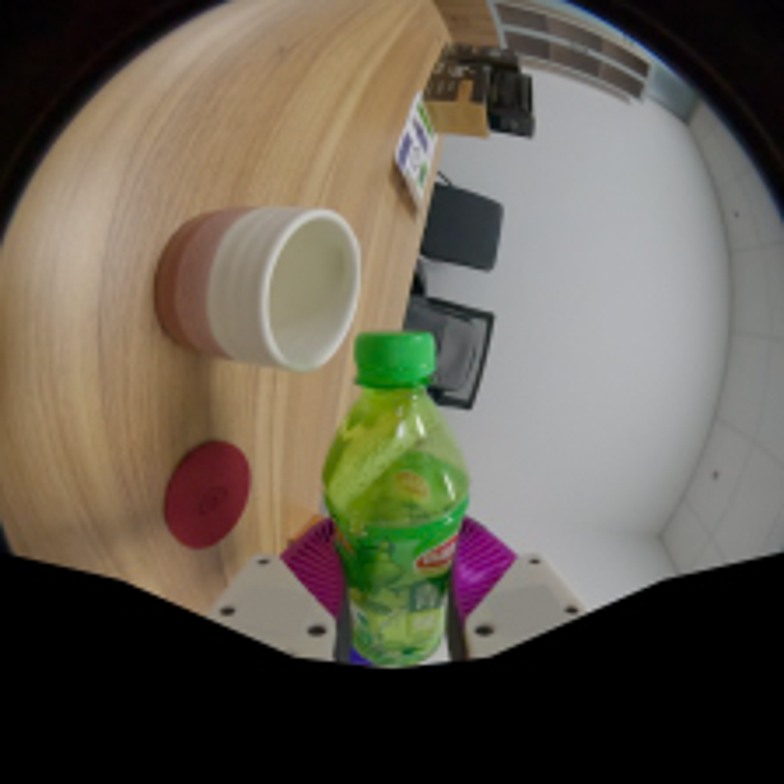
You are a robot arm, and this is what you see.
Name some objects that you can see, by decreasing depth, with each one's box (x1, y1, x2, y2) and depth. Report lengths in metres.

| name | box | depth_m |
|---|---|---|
| black office chair | [420, 182, 504, 273] | 1.171 |
| black office chair | [406, 294, 494, 410] | 1.058 |
| red round coaster | [164, 441, 252, 550] | 0.177 |
| pink and white cup | [154, 206, 360, 371] | 0.090 |

